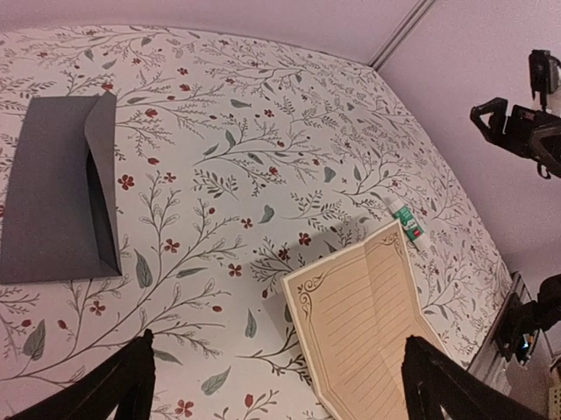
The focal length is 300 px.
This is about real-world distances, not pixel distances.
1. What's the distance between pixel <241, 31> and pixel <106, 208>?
48.0 cm
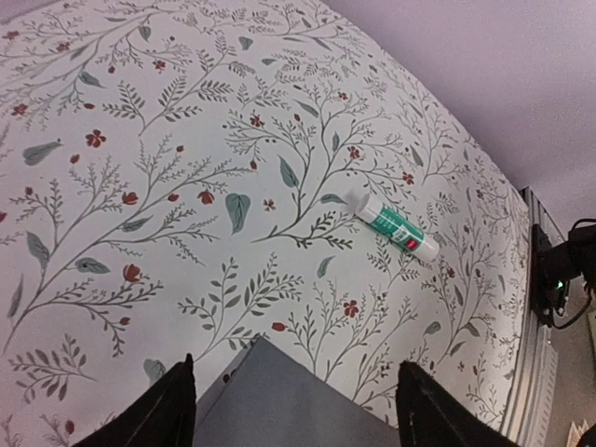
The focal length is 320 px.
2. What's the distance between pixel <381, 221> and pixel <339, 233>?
3.9 cm
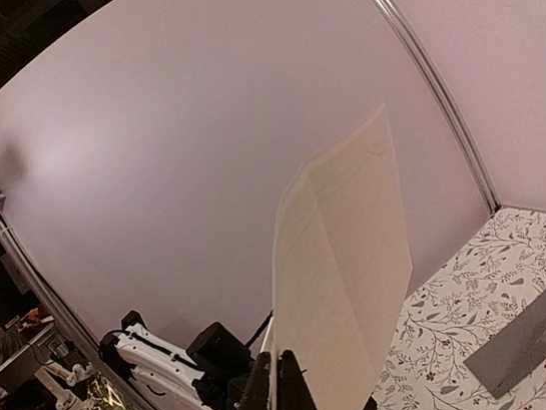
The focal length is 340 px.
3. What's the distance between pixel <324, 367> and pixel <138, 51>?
70.1 cm
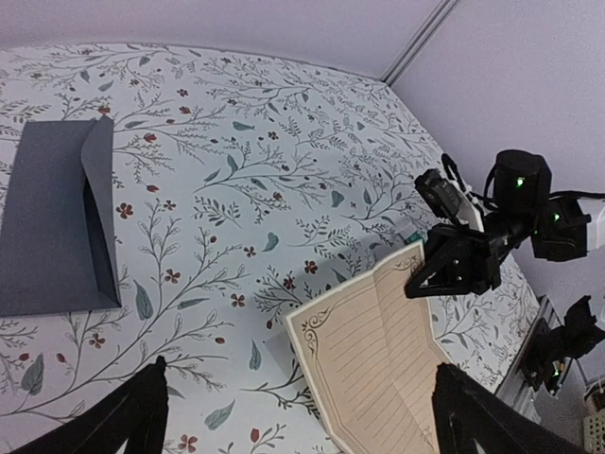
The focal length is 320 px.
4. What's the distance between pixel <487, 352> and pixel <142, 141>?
54.8 cm
